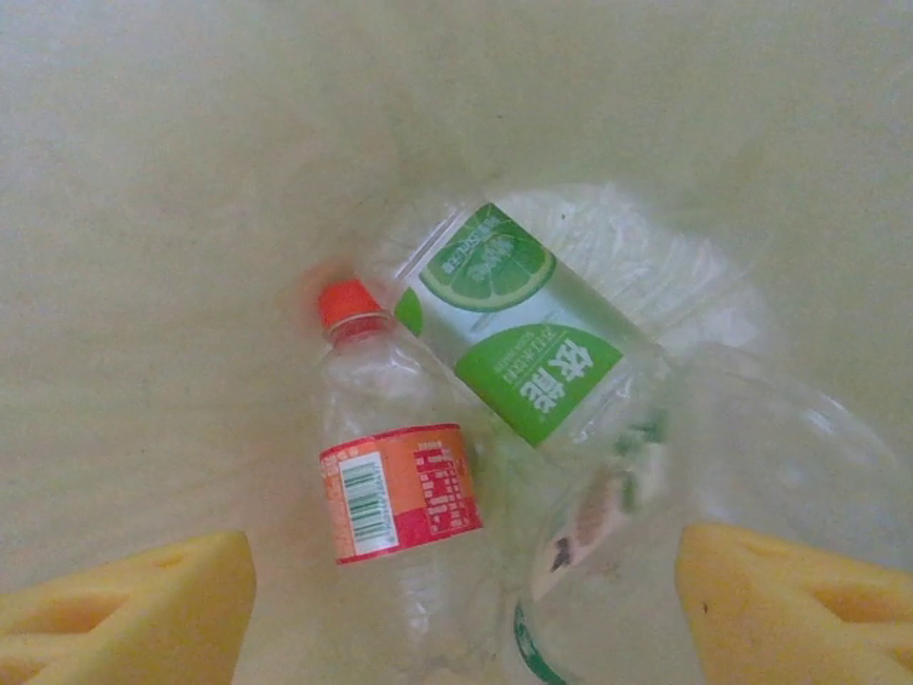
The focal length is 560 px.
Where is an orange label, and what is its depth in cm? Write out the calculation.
Pixel: (394, 493)
Edges: (330, 506), (470, 475)
Size in pixels = √((470 − 330)² + (506 − 475)²) = 143 px
True size ≈ 5.4 cm
Depth = focal length × true size ÷ size in pixels = 560 × 5.4 ÷ 143 = 21.1 cm
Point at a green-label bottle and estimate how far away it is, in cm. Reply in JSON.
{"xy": [521, 327], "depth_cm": 19.7}
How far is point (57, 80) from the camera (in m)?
0.100
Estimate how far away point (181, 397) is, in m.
0.181
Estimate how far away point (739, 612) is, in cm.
7.5
